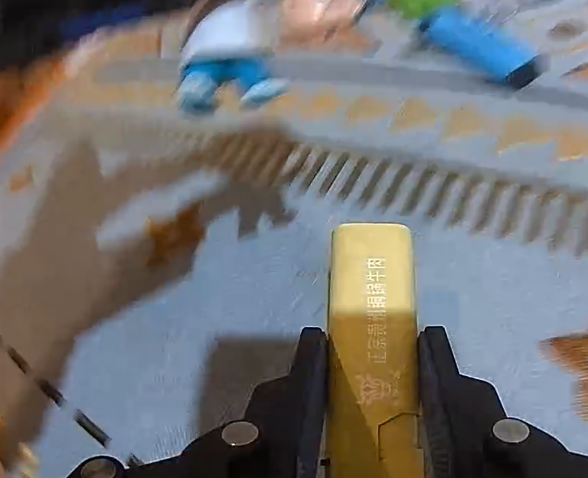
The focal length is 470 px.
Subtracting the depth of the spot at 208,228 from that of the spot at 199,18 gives -12cm.
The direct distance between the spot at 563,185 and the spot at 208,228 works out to 16cm.
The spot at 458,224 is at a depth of 18cm.
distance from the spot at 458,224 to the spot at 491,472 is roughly 12cm
